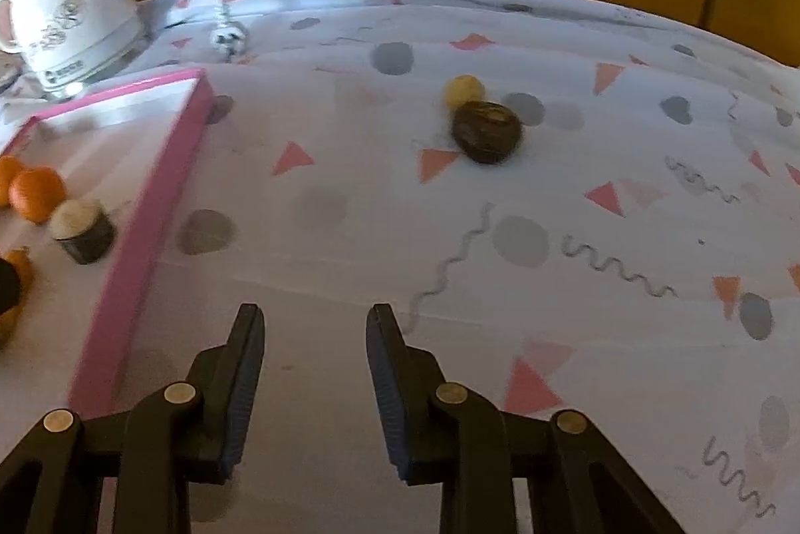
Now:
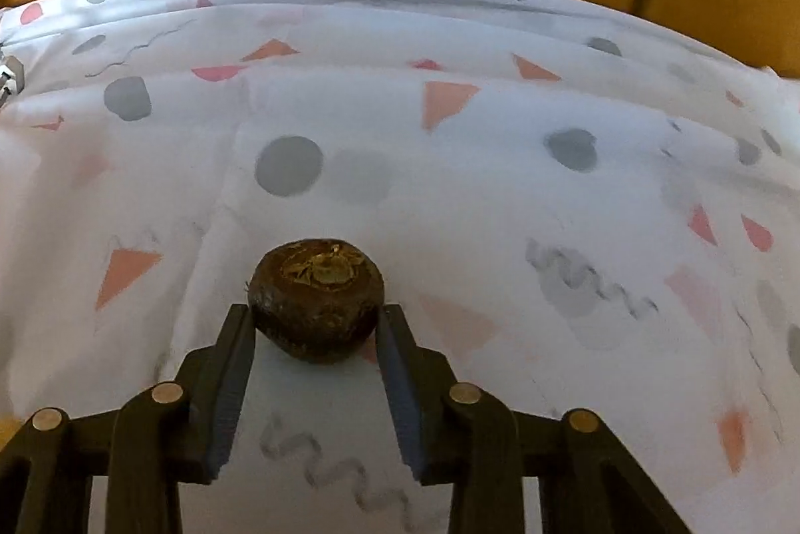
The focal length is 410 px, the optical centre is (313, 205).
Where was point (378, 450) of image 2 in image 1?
[622, 251]
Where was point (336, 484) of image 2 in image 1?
[608, 270]
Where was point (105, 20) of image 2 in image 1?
[305, 8]
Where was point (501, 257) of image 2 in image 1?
[652, 162]
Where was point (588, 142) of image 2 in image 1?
[685, 106]
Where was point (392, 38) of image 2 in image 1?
[554, 39]
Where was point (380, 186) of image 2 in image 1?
[579, 121]
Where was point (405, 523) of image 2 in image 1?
[647, 292]
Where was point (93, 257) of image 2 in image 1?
[405, 153]
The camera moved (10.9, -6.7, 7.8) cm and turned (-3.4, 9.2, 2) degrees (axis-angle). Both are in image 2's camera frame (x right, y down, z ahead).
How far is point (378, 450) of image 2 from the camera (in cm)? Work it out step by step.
In image 1: (622, 251)
Lens distortion: too large to triangulate
Estimated depth: about 10.9 cm
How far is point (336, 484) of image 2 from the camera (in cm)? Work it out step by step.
In image 1: (608, 270)
Lens distortion: too large to triangulate
Estimated depth: about 10.3 cm
